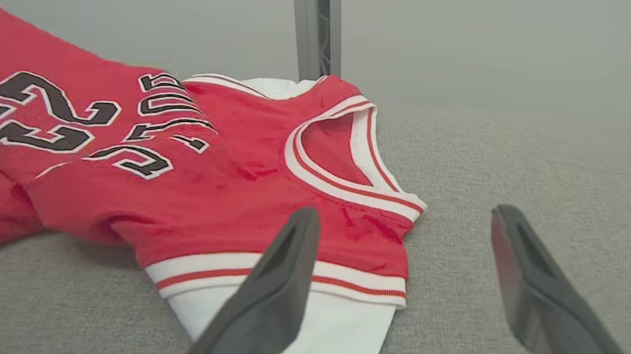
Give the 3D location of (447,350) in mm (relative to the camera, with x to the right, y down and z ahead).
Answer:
(60, 81, 190)

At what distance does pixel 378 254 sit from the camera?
0.224 metres

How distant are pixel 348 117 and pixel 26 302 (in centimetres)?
24.4

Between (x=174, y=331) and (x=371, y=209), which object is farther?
(x=371, y=209)

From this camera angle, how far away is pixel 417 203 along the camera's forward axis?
25.7 centimetres

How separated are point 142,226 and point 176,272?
0.095ft

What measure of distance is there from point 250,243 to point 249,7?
1.921 ft

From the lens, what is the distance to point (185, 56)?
77.3cm

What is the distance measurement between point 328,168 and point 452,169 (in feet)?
0.320

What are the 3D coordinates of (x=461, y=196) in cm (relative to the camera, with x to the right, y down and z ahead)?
(10.0, 1.4, 28.7)

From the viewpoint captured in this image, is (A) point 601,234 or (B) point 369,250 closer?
(B) point 369,250

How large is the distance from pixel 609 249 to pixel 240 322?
25.5 centimetres

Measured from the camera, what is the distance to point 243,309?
0.259 feet

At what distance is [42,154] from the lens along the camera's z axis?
0.904ft

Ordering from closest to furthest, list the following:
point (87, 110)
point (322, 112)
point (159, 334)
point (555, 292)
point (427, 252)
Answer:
point (555, 292)
point (159, 334)
point (427, 252)
point (87, 110)
point (322, 112)

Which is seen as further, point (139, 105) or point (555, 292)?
point (139, 105)

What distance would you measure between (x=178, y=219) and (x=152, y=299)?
43mm

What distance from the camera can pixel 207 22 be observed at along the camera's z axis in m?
0.733

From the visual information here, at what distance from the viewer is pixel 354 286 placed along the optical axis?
8.14 inches

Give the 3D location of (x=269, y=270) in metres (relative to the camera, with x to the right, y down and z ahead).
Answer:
(-0.009, 0.019, 0.090)

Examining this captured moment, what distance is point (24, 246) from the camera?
0.257 metres

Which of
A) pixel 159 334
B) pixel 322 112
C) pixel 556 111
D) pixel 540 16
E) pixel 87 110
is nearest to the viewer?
pixel 159 334

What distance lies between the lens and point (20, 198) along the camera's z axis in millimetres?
255
